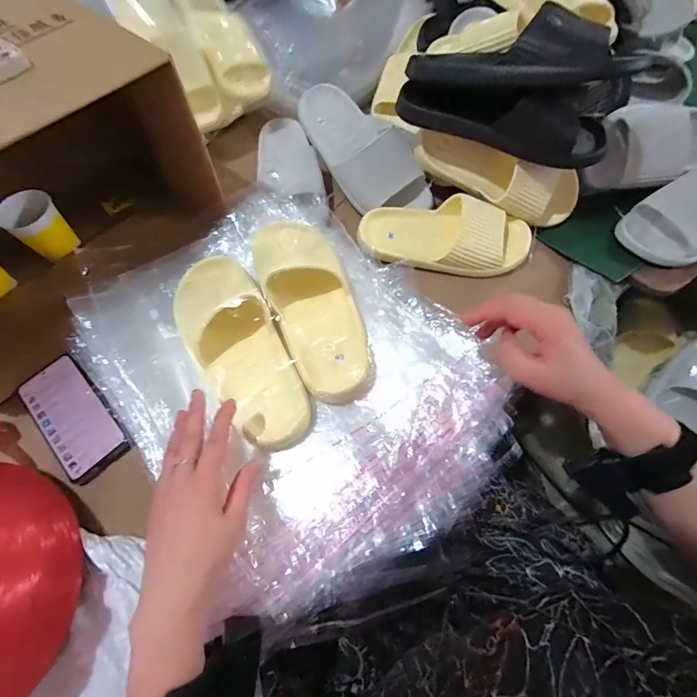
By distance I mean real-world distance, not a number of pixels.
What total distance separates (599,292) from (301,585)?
522 millimetres

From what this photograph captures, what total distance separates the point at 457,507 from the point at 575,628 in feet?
0.64

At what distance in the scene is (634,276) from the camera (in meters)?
0.55

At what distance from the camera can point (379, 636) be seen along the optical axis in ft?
1.46

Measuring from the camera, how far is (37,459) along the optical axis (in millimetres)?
467

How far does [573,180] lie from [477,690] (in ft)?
1.99

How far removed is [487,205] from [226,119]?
1.546 feet

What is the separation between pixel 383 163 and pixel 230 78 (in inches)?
12.06

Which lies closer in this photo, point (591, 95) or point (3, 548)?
point (3, 548)

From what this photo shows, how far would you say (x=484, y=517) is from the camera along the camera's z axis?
502 mm

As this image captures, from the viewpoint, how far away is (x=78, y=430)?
467mm

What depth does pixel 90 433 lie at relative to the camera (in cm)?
46.8

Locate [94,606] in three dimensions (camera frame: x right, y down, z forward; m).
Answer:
(-0.256, 0.260, 0.381)

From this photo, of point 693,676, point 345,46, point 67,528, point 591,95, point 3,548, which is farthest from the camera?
point 345,46

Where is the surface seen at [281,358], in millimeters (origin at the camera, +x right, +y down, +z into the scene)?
(-78, 11, 439)

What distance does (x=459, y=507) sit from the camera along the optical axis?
1.363 feet

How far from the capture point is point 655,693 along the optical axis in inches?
7.25

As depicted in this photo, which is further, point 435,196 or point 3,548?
point 435,196

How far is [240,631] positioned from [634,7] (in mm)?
952

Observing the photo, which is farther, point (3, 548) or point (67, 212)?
point (67, 212)

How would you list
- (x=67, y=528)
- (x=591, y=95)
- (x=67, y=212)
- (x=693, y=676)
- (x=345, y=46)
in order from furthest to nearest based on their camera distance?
(x=345, y=46) → (x=67, y=212) → (x=591, y=95) → (x=67, y=528) → (x=693, y=676)

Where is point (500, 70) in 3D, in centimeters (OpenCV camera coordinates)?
(18.0, -32.9, 44.7)

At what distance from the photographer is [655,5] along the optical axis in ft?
2.00
